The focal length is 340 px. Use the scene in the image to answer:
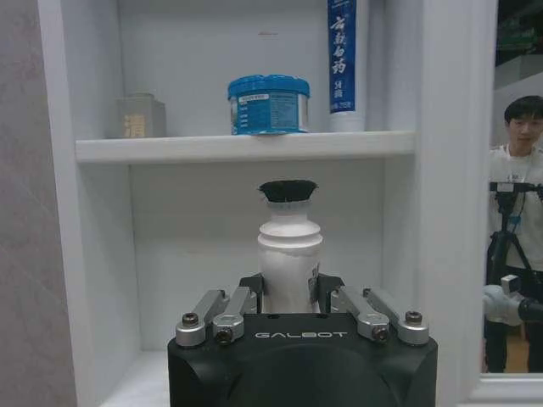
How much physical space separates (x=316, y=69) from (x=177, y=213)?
0.202 meters

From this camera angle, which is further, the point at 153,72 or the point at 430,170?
the point at 153,72

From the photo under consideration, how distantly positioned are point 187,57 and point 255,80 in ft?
0.412

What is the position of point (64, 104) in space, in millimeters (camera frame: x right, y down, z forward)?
(-155, -76, 250)

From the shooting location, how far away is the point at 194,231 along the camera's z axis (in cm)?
35.6

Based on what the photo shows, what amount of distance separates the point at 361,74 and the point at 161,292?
0.297 meters

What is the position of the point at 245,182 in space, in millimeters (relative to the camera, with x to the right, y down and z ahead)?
(-27, -25, 347)

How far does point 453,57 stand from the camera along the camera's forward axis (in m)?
0.232

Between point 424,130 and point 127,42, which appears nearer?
point 424,130

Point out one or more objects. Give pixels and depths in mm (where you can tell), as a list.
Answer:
- blue-lidded round jar [268, 104]: 246 mm
- black cap [288, 191]
- small grey tin [141, 117]: 288 mm
- blue-and-white tube [343, 64]: 303 mm

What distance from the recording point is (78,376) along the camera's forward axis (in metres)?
0.277

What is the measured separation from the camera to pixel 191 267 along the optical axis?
1.183 feet

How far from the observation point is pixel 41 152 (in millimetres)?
365

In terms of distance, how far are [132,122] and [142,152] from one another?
0.048 metres

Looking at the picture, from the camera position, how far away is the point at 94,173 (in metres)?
0.288

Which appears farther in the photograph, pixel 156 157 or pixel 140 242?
pixel 140 242

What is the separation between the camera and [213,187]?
34.9cm

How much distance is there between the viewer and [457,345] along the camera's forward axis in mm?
252
